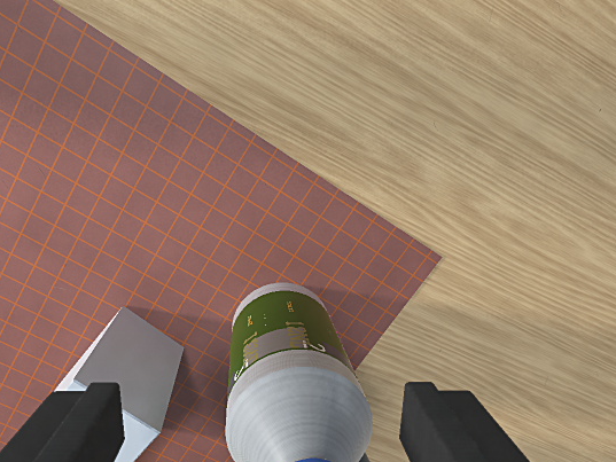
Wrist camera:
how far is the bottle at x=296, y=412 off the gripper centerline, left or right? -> right by 0.5 inches
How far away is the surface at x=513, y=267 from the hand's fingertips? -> about 10.2 inches
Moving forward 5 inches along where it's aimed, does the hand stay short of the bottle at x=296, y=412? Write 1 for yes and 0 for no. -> 0
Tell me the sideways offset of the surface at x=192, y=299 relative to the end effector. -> left by 1.9 inches
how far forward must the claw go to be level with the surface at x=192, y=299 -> about 7.1 inches
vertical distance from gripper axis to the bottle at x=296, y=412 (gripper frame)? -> down by 1.7 inches
